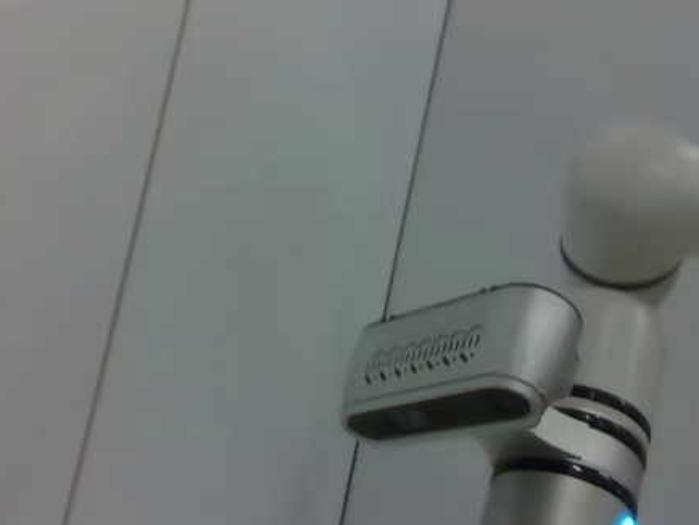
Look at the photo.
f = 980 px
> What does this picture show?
It shows part of a pale robot arm with a silver camera-like device mounted on it, in front of a light panelled wall.
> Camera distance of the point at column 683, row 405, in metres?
0.857 m
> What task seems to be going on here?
No clear task can be made out, as no object is being handled in view.
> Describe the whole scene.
A pale grey robot arm with dark rings at its joints rises on the right side of the view, with a silver camera-like unit attached to it. Behind it is a plain, pale wall with thin dark seams that look tilted. A small blue light glows on the arm near the bottom edge.
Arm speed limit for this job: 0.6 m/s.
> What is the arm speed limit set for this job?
The arm speed limit is 0.6 m/s.
